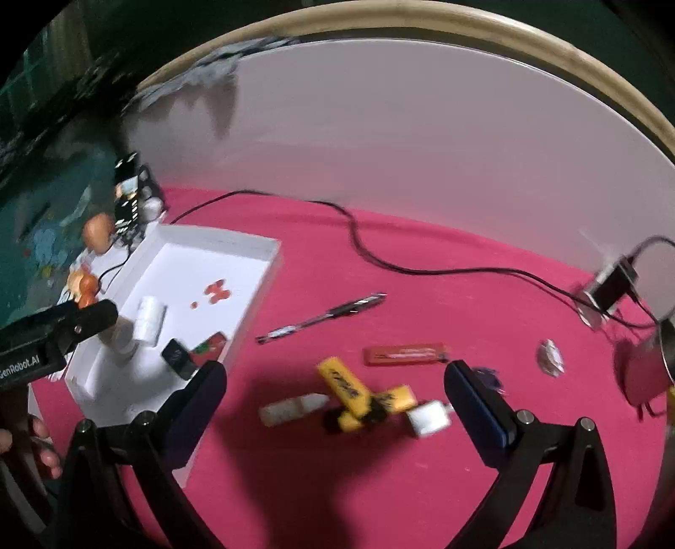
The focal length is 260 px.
the depth at pixel column 341, row 206 in mm? Format: JSON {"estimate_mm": 389}
Give me the range from the camera to pixel column 112, row 317. (Unit: mm) Format: JSON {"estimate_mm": 124}
What's the z-distance of pixel column 360, row 285 from the camera in mm? Format: JSON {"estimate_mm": 299}
Is pixel column 464, row 487 farther from the camera than pixel column 222, row 445, or is it the other way around? Format: JSON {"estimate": "pixel column 222, row 445"}
What's the as-the-crow-flies distance from pixel column 464, row 487 to pixel column 341, row 206 in mm? Format: JSON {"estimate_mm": 395}
